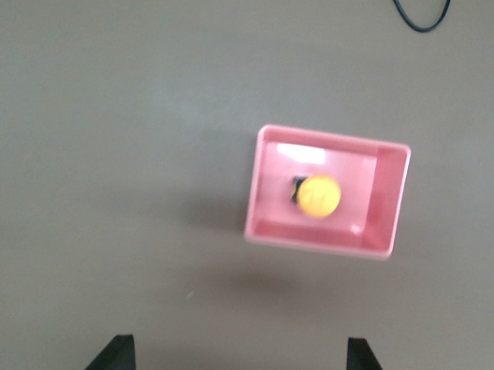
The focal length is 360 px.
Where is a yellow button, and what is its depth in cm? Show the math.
Location: (318, 192)
Edges: (297, 196), (340, 196)
Size in the image = 340 − 297 = 43 px
Real size ≈ 3.9 cm
Depth = focal length × real size / size in the image = 360 × 3.9 / 43 = 32.7 cm
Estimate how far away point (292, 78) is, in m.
0.40
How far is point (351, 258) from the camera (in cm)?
42.9
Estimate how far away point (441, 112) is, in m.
0.41
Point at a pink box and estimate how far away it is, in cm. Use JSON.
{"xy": [369, 167], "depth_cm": 41.5}
